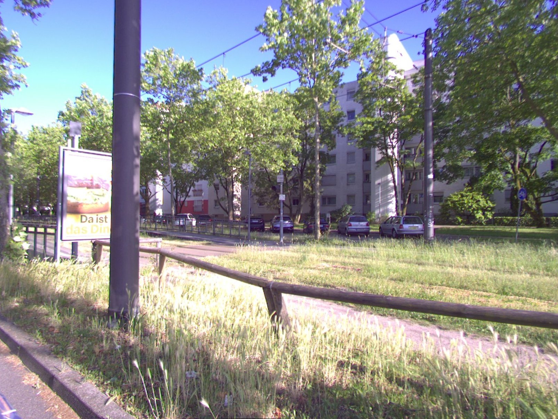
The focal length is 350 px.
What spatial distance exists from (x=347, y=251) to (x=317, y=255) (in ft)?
4.28

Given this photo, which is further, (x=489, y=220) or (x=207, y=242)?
(x=489, y=220)

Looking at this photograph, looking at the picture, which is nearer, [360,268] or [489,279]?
[489,279]

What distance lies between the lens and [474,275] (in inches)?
289

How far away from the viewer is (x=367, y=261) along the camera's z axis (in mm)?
10437

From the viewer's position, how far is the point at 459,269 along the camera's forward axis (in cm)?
901

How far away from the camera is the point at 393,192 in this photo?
132 ft

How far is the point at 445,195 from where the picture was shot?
40.9 meters

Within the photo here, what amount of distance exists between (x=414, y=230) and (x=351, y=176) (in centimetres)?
2630

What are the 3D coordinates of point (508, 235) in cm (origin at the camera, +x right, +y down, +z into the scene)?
(1491, 163, 2377)

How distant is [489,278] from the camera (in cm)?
720

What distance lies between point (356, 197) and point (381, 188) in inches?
238

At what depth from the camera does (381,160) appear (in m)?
40.9

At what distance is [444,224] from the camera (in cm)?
3670

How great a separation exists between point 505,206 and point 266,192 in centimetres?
2693

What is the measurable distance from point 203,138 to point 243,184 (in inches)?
778

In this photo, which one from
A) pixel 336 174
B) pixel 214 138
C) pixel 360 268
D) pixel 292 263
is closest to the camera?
pixel 360 268

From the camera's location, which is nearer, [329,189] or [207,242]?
[207,242]

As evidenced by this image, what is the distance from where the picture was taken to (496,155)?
26531 mm

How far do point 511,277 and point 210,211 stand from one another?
181ft

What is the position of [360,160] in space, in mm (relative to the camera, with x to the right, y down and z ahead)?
(10589, -6257, 46309)

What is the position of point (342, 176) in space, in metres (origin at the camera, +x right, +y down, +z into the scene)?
(8.45, -4.30, 47.61)

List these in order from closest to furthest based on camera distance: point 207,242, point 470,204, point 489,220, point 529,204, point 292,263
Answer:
point 292,263, point 207,242, point 529,204, point 470,204, point 489,220
